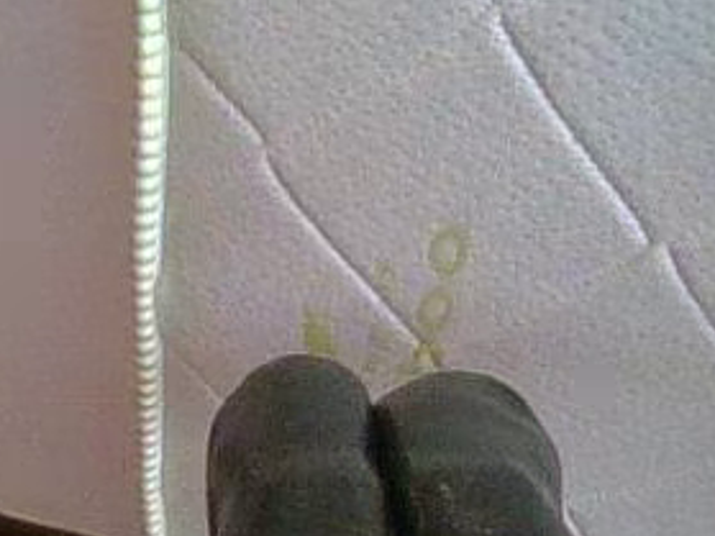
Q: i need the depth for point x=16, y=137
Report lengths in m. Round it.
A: around 0.58 metres
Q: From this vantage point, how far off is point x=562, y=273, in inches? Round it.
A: around 16 inches
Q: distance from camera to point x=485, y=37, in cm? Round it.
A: around 36 centimetres
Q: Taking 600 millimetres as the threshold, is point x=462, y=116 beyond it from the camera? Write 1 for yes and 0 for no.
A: 0
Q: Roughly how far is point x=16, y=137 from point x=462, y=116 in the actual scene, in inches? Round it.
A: around 12 inches
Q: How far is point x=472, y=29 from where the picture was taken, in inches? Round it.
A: around 14 inches
